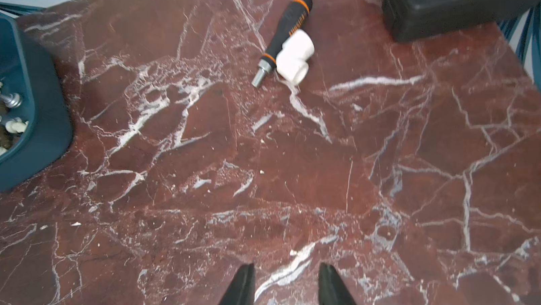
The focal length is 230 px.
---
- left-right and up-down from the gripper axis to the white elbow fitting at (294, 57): right: 1.2 cm, then up: 5.0 cm
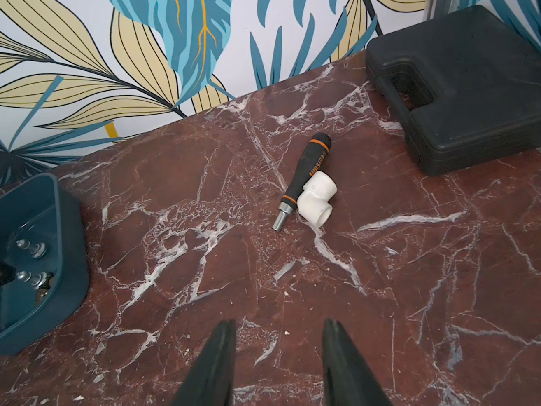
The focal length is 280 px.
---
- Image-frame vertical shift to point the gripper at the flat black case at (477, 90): up
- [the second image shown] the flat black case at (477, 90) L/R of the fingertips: right
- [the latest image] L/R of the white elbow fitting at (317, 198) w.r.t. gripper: right
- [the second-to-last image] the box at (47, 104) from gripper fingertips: 41.9 cm
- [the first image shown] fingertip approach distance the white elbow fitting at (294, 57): 26.8 cm
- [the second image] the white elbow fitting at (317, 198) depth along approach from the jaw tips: 25.1 cm
